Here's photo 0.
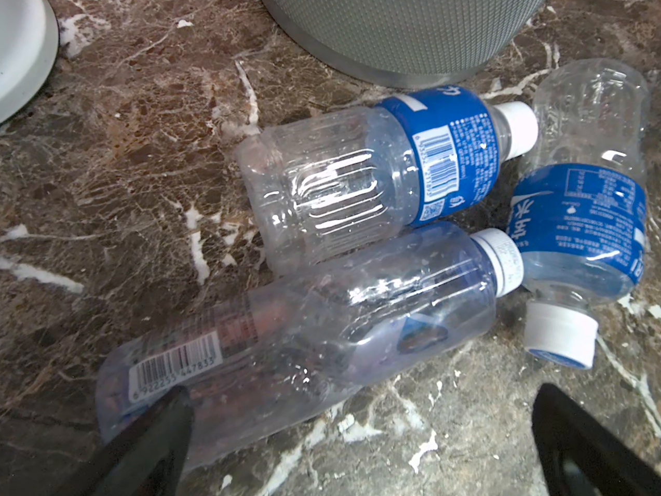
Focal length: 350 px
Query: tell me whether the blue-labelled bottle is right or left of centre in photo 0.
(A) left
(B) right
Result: B
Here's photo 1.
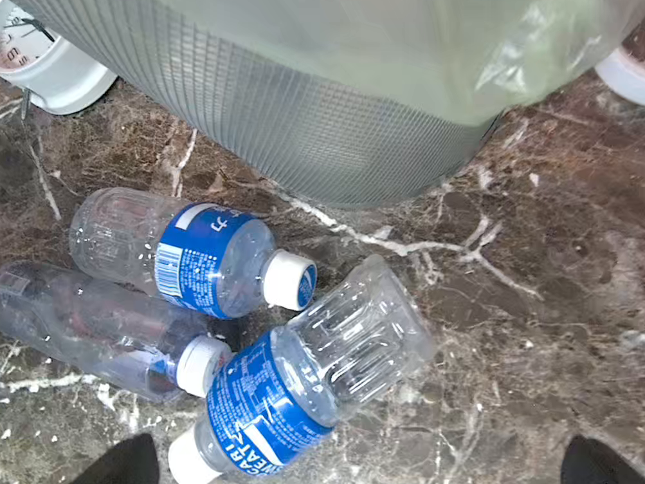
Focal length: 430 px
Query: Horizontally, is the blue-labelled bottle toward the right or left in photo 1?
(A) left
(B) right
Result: A
